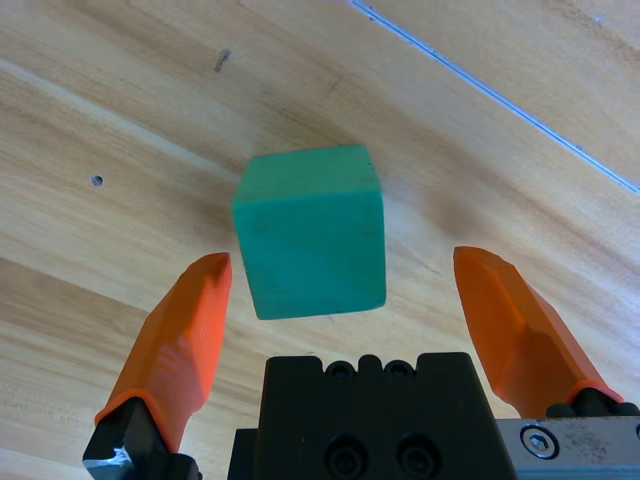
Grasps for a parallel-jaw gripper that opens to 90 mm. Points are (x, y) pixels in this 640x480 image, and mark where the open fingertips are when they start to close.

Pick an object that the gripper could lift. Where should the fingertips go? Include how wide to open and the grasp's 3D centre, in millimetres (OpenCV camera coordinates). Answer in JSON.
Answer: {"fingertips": [[225, 223], [406, 204]], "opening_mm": 63, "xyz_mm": [-1, -10, 136]}

